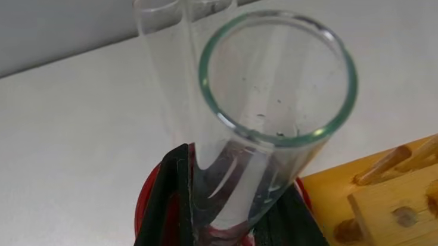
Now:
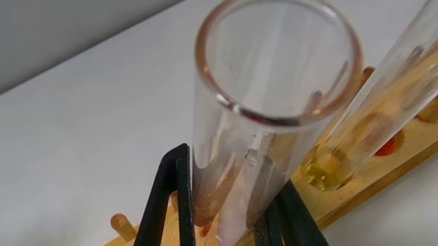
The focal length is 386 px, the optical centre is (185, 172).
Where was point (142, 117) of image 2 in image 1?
[395, 51]
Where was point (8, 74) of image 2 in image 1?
out of view
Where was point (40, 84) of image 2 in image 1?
[295, 0]
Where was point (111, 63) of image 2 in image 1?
out of view
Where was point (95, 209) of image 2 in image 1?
[345, 125]
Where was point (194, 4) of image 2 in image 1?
out of view
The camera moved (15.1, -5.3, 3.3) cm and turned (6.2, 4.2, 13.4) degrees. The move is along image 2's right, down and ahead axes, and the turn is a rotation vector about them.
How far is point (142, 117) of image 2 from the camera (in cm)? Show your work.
Match in image 1: (395, 51)
Lens distortion: small
With the camera's turn undone = (395, 51) rotated by (-6.2, -4.2, -13.4) degrees = (327, 60)
Parallax in x = 327 - 142 = 185 px
Pixels from centre = 327 - 185 = 142 px
Depth = (focal length * move right - pixels from centre * move ahead) / parallax = (386 * 15.1 - 142 * 3.3) / 185 = (5828.6 - 468.6) / 185 = 5360 / 185 = 29.0 cm
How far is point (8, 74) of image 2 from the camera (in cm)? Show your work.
Match in image 1: out of view, so can't triangulate
Depth by eye ~ 29.9 cm
